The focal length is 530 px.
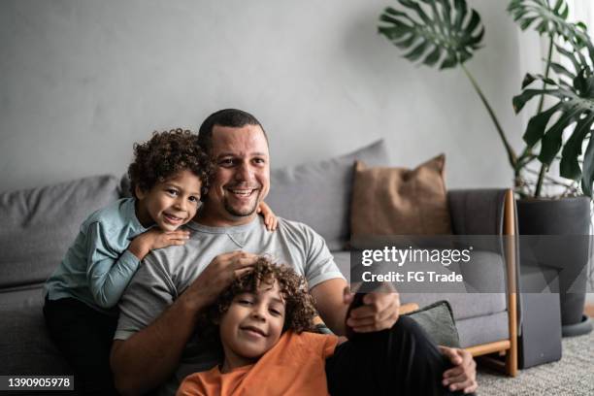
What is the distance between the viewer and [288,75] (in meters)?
2.76

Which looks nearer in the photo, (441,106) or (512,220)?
(512,220)

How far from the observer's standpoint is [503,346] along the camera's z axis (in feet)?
6.79

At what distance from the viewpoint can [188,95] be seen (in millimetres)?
2588

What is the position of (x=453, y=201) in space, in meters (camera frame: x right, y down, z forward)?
(0.69, 0.01, 2.35)

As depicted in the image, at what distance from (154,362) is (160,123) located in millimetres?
1604

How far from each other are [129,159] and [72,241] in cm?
60

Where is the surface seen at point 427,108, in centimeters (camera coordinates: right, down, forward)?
(75, -51, 306)

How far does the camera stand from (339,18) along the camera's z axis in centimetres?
286

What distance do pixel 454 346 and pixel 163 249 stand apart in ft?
2.34

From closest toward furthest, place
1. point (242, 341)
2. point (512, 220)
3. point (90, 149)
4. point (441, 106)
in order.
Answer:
1. point (242, 341)
2. point (512, 220)
3. point (90, 149)
4. point (441, 106)

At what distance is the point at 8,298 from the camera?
1.75 meters

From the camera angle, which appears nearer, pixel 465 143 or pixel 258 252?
pixel 258 252

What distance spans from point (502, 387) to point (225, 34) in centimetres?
199

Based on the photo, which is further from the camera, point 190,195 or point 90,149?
point 90,149

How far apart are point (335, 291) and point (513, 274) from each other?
3.38ft

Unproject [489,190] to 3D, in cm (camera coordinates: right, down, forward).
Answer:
(78, -3, 216)

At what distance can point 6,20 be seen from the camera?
2.32 metres

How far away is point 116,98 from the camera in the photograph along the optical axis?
2.47 metres

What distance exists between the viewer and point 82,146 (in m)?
2.44

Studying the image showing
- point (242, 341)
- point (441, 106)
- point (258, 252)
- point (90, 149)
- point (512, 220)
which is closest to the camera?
point (242, 341)

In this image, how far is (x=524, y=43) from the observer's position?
10.2 feet

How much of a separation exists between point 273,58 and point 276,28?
0.15m
